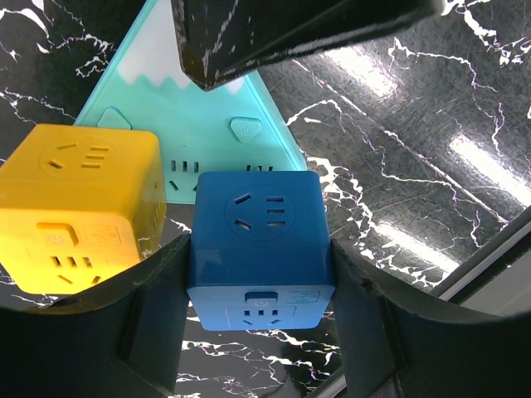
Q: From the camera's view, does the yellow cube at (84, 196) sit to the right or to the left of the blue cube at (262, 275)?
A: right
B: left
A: B
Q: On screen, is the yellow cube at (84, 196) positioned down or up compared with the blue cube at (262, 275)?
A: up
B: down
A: A
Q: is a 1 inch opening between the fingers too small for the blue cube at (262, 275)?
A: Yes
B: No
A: A
